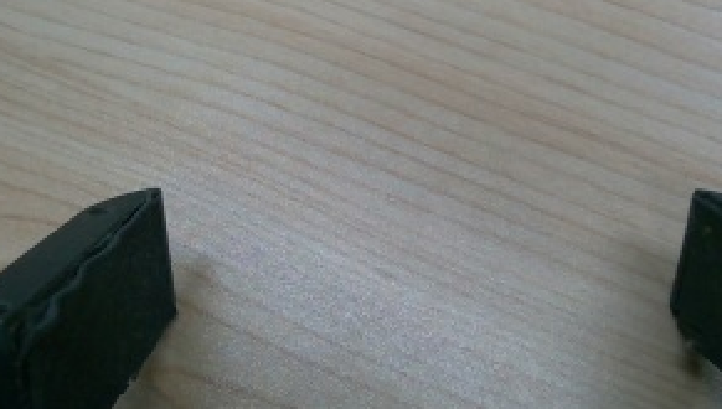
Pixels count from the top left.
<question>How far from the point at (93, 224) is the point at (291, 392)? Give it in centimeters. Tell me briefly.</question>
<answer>Going straight from the point at (291, 392) to the point at (93, 224) covers 4.2 centimeters.</answer>
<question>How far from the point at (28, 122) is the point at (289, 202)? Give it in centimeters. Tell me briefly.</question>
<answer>Going straight from the point at (289, 202) to the point at (28, 122) covers 6.0 centimeters.</answer>
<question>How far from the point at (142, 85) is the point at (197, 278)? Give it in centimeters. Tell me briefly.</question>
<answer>Going straight from the point at (197, 278) to the point at (142, 85) covers 4.7 centimeters.</answer>
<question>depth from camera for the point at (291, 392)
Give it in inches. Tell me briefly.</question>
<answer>The camera is separated from the point at (291, 392) by 3.6 inches.</answer>
